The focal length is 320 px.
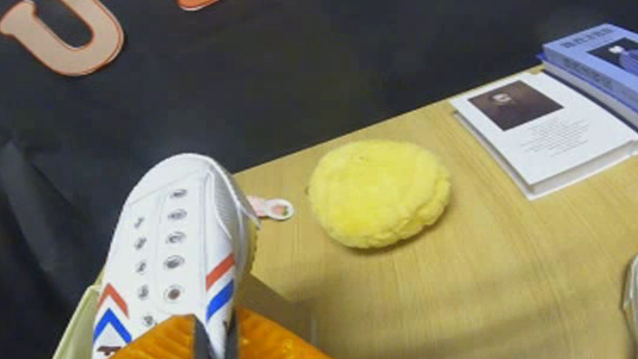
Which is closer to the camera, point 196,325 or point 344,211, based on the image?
point 196,325

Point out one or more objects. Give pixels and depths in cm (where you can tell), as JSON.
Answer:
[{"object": "round yellow fluffy sponge", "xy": [379, 192], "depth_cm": 32.0}, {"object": "pale wooden worktop", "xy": [518, 325]}]

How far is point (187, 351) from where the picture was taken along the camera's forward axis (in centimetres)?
9.4

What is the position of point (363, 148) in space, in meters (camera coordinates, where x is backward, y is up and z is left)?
(-0.364, 0.034, -0.050)

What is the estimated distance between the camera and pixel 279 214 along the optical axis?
0.45m

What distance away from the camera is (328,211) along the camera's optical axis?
1.121 ft

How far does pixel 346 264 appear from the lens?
36.2 centimetres

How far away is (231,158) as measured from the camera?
61.3 cm

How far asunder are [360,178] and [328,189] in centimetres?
3.9

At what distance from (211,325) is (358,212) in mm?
223

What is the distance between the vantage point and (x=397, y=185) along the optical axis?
321mm

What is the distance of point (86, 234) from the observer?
0.67 metres

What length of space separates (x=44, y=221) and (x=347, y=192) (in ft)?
2.43

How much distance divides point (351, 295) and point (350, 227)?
73mm

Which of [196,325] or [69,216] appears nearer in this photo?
[196,325]

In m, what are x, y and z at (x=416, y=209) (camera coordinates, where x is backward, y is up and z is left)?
(-0.322, -0.030, -0.100)

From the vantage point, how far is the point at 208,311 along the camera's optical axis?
0.12 m
